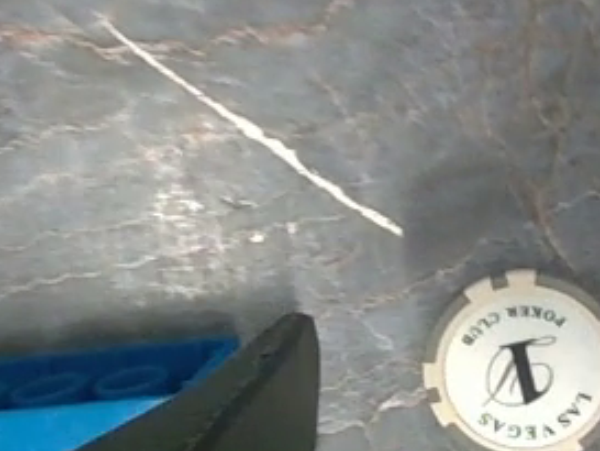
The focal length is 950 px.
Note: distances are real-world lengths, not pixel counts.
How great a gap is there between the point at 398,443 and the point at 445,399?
0.048 ft

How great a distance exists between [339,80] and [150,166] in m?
0.041

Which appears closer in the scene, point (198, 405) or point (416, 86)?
point (198, 405)

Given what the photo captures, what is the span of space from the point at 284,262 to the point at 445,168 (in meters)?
0.037

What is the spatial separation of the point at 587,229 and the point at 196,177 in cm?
7.6

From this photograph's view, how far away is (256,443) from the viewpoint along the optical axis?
11.5cm

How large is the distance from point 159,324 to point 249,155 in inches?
1.56

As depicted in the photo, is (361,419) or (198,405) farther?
(361,419)

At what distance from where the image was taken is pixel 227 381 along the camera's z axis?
0.116 m

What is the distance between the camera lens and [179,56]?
0.186 meters

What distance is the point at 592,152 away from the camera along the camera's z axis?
172 mm

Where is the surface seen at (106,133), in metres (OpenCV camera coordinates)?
(-0.036, -0.018, 0.193)

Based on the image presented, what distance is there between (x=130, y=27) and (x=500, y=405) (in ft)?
0.331

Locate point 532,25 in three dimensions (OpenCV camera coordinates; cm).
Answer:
(4.3, -3.7, 16.9)

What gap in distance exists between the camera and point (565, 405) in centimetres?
18.0

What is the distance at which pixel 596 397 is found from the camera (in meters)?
0.178

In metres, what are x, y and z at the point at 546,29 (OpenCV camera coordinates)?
(0.045, -0.036, 0.169)

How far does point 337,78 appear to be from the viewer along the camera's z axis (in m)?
0.180

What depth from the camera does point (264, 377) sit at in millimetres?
119

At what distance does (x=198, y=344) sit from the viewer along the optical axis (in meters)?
0.195
